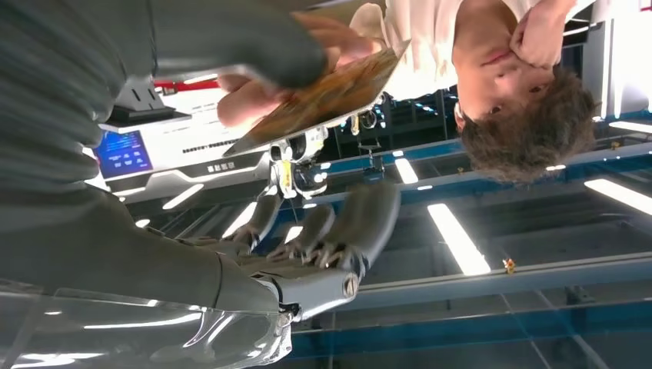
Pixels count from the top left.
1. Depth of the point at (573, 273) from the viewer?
approx. 1.81 m
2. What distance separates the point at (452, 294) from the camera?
approx. 2.07 m
